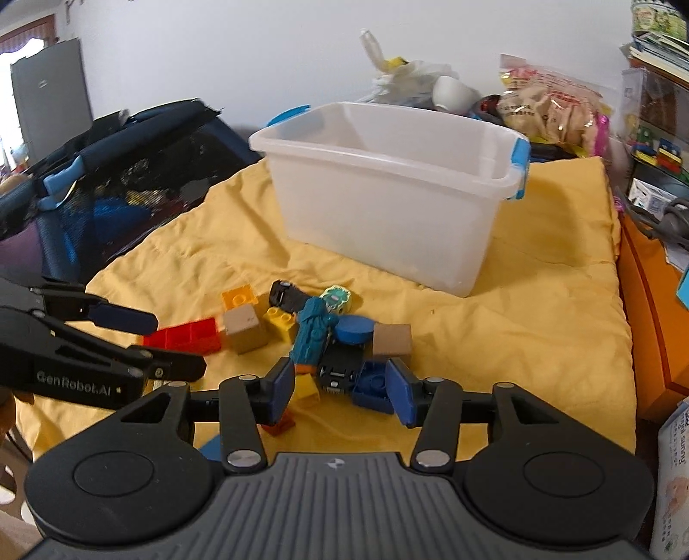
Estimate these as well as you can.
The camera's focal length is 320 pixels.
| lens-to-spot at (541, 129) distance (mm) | 419 |
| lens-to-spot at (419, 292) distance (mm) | 281 |
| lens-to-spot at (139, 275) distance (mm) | 345 |
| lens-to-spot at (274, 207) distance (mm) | 434 |
